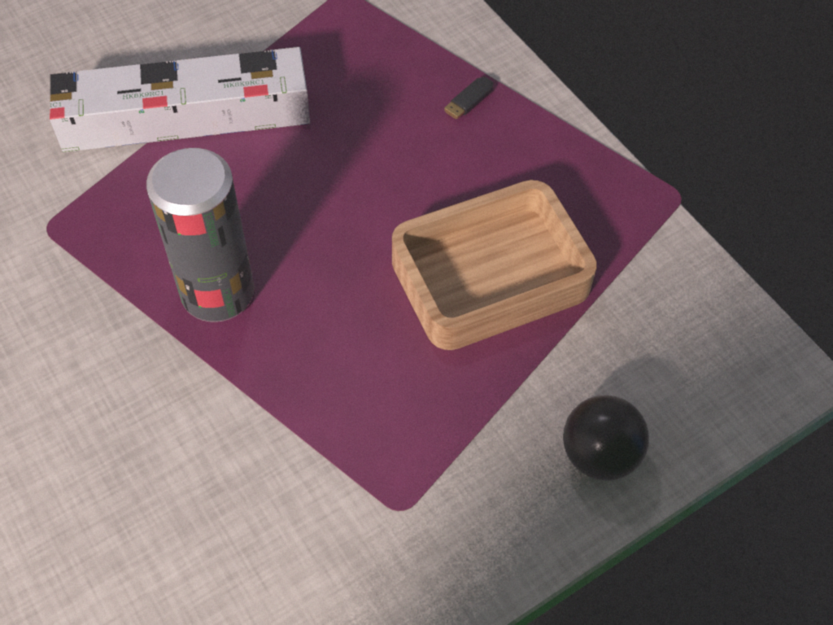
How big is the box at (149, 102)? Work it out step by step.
Real size ≈ 19.4 cm
Opposite edges: (50, 113), (305, 85)
Size in the image = √((305 − 50)² + (113 − 85)²) = 257 px
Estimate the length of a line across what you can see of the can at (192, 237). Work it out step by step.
Real size ≈ 5.1 cm
Opposite edges: (164, 246), (241, 223)
Size in the image = √((241 − 164)² + (246 − 223)²) = 80 px
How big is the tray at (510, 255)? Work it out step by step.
Real size ≈ 13.1 cm
Opposite edges: (407, 294), (577, 231)
Size in the image = √((577 − 407)² + (294 − 231)²) = 181 px
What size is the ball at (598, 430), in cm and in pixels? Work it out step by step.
Real size ≈ 5.3 cm
Opposite edges: (575, 408), (636, 468)
Size in the image = √((636 − 575)² + (468 − 408)²) = 86 px
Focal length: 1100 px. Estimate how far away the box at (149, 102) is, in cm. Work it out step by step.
Depth = focal length × real size ÷ size in the image = 1100 × 19.4 ÷ 257 = 83.0 cm
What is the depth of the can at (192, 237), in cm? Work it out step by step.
Depth = focal length × real size ÷ size in the image = 1100 × 5.1 ÷ 80 = 70.1 cm
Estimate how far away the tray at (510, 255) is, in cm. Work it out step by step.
Depth = focal length × real size ÷ size in the image = 1100 × 13.1 ÷ 181 = 79.6 cm
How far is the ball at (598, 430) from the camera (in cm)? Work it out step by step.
Depth = focal length × real size ÷ size in the image = 1100 × 5.3 ÷ 86 = 67.8 cm
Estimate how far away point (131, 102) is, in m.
0.839
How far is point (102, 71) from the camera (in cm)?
85.6
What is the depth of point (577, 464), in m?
0.702
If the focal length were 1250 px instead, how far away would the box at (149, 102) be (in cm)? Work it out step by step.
Depth = focal length × real size ÷ size in the image = 1250 × 19.4 ÷ 257 = 94.4 cm
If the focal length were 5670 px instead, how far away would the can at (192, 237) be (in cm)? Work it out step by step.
Depth = focal length × real size ÷ size in the image = 5670 × 5.1 ÷ 80 = 361.5 cm
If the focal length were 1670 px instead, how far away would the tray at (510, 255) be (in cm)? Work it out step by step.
Depth = focal length × real size ÷ size in the image = 1670 × 13.1 ÷ 181 = 120.9 cm
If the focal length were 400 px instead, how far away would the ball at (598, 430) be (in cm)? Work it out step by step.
Depth = focal length × real size ÷ size in the image = 400 × 5.3 ÷ 86 = 24.7 cm
